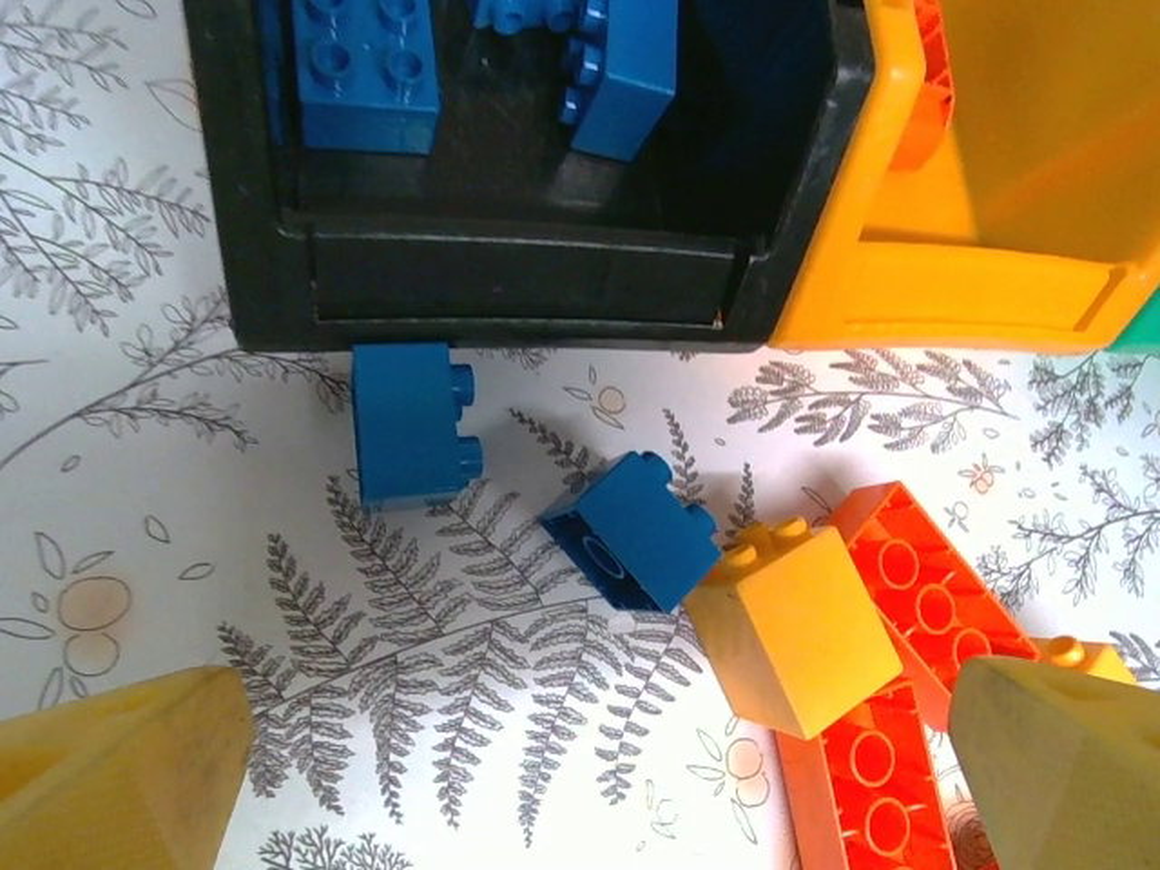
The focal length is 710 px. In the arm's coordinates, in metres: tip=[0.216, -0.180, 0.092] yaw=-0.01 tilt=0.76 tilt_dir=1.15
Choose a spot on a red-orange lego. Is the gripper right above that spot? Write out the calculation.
Red-orange lego: at (860, 780)
Where the gripper would land: (480, 656)
Error right in the picture ≈ 0.088 m
Error up in the picture ≈ -0.031 m
Picture right, in the arm's axes = (cos(yaw), sin(yaw)) = (cos(-0.01), sin(-0.01)) = (1.000, -0.010)
Picture up, in the arm's axes = (-sin(yaw), cos(yaw)) = (0.010, 1.000)
Move = error right × picture right + error up × picture up = 0.088 × (1.000, -0.010) + (-0.031) × (0.010, 1.000) = (0.088, -0.032) m
Target = tip + move = (0.216, -0.180) + (0.088, -0.032) = (0.304, -0.212) m
Distance to move = √(0.088² + (-0.032)²) = 0.094 m
Lined up (within 0.02 m)? 0.094 ≥ 0.02, so no
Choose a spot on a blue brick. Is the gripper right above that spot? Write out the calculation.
Blue brick: at (646, 548)
Where the gripper would land: (480, 656)
Error right in the picture ≈ 0.029 m
Error up in the picture ≈ 0.023 m
Picture right, in the arm's axes = (cos(yaw), sin(yaw)) = (cos(-0.01), sin(-0.01)) = (1.000, -0.010)
Picture up, in the arm's axes = (-sin(yaw), cos(yaw)) = (0.010, 1.000)
Move = error right × picture right + error up × picture up = 0.029 × (1.000, -0.010) + 0.023 × (0.010, 1.000) = (0.029, 0.023) m
Target = tip + move = (0.216, -0.180) + (0.029, 0.023) = (0.245, -0.157) m
Distance to move = √(0.029² + 0.023²) = 0.037 m
Lined up (within 0.02 m)? 0.037 ≥ 0.02, so no
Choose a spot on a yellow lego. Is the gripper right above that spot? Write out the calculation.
Yellow lego: at (783, 615)
Where the gripper would land: (480, 656)
Error right in the picture ≈ 0.062 m
Error up in the picture ≈ 0.009 m
Picture right, in the arm's axes = (cos(yaw), sin(yaw)) = (cos(-0.01), sin(-0.01)) = (1.000, -0.010)
Picture up, in the arm's axes = (-sin(yaw), cos(yaw)) = (0.010, 1.000)
Move = error right × picture right + error up × picture up = 0.062 × (1.000, -0.010) + 0.009 × (0.010, 1.000) = (0.062, 0.008) m
Target = tip + move = (0.216, -0.180) + (0.062, 0.008) = (0.278, -0.172) m
Distance to move = √(0.062² + 0.008²) = 0.063 m
Lined up (within 0.02 m)? 0.063 ≥ 0.02, so no
